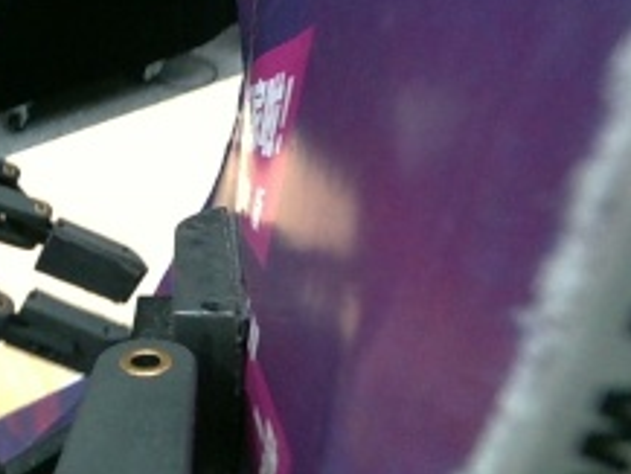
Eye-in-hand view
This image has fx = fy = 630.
How far away from the viewer does the spot at 138,370 sit?
A. 13.1 centimetres
B. 4.4 centimetres
C. 7.6 centimetres
D. 22.6 centimetres
Answer: C
Is the distance from the camera to the spot at 114,385 smaller than the distance from the camera to the spot at 225,21?
A. Yes
B. No
Answer: A
How far off is the spot at 138,10 from whoever took this picture?
A. 149.1 centimetres
B. 413.2 centimetres
C. 688.0 centimetres
D. 248.2 centimetres
Answer: A
What distance separates the spot at 234,91 from the camera?
A. 26.8 centimetres
B. 49.0 centimetres
C. 89.7 centimetres
D. 164.0 centimetres
Answer: B
